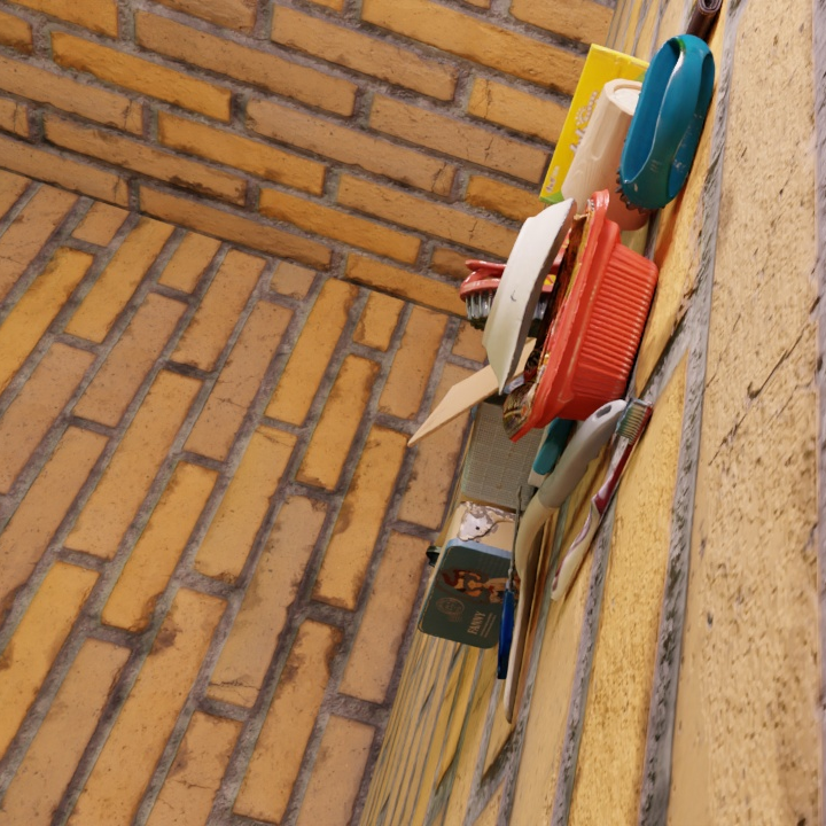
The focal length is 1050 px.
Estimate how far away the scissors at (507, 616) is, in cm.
93.0
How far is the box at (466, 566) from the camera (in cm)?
104.6
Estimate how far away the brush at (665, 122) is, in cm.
81.5
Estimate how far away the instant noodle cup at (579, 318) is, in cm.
84.2
